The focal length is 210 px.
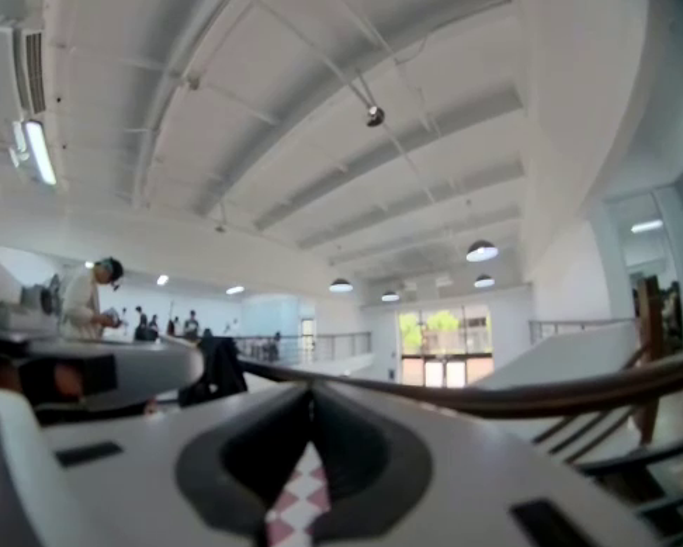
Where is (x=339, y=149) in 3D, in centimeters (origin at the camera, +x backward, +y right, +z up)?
(-312.4, 0.6, 196.9)

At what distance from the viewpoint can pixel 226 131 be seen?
7.668 ft

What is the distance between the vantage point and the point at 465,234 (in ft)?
16.820

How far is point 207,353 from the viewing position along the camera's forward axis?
90.3 cm

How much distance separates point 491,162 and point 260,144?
12.770 ft

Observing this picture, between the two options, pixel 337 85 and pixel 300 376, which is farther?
pixel 337 85

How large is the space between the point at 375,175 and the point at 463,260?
180.78 inches

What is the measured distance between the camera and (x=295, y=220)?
5.024 m

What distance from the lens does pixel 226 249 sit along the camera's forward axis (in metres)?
4.616

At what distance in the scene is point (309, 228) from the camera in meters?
5.515

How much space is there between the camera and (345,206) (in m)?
4.634

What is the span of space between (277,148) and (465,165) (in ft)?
10.466

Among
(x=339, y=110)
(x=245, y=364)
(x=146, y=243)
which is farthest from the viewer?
(x=146, y=243)

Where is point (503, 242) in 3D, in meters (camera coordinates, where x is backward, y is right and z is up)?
(-5.542, 4.775, 0.920)

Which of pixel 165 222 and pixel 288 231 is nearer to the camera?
pixel 165 222

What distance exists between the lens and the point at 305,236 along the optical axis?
601.9cm

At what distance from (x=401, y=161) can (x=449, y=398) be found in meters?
3.712

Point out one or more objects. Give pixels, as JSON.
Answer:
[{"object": "cloth", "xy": [297, 519]}]
